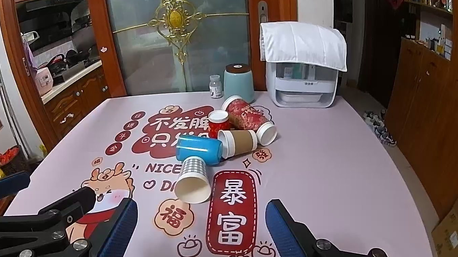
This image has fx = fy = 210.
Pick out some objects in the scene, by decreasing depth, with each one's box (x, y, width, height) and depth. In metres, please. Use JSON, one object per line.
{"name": "wooden cabinet", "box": [45, 66, 65, 72], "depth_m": 1.471}
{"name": "pink rice cooker", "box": [34, 67, 19, 29], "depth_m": 1.255}
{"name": "small clear bottle", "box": [209, 75, 14, 24], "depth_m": 0.781}
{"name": "teal canister", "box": [224, 63, 31, 40], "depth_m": 0.684}
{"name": "white plastic storage box", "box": [260, 22, 86, 85], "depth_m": 0.555}
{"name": "white cloth", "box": [260, 22, 87, 50], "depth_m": 0.546}
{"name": "red cup", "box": [208, 110, 23, 29], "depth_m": 0.536}
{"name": "brown paper cup", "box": [218, 130, 40, 29], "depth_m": 0.487}
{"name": "blue cup", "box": [176, 135, 46, 30], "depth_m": 0.482}
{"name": "checkered paper cup", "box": [175, 156, 36, 48], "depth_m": 0.420}

